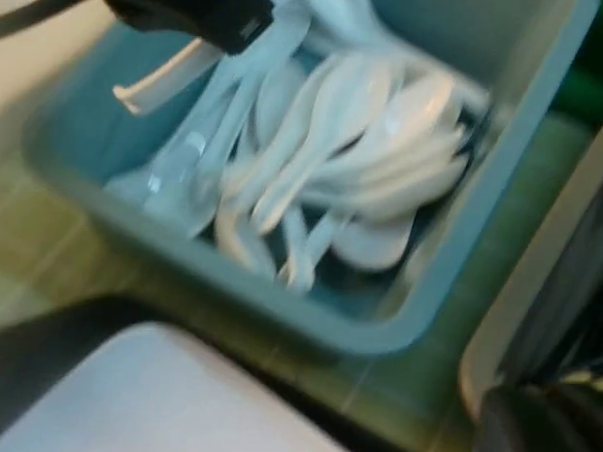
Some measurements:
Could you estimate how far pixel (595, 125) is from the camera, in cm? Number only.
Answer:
60
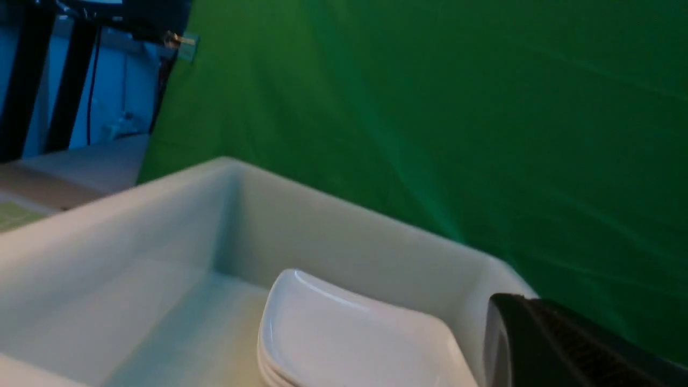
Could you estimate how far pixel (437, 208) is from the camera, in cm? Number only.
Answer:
66
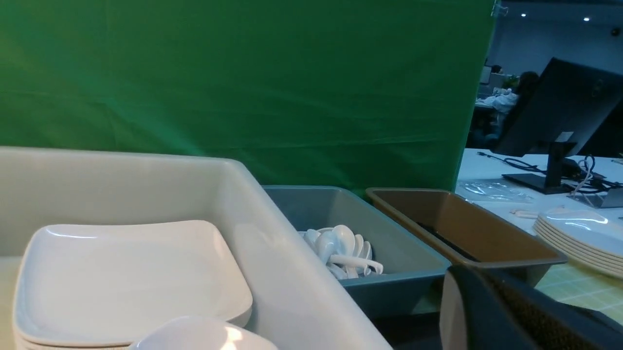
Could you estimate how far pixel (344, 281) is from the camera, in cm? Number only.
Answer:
52
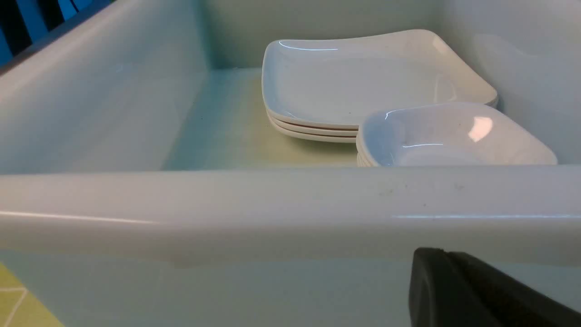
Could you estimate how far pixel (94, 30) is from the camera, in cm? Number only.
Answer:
31
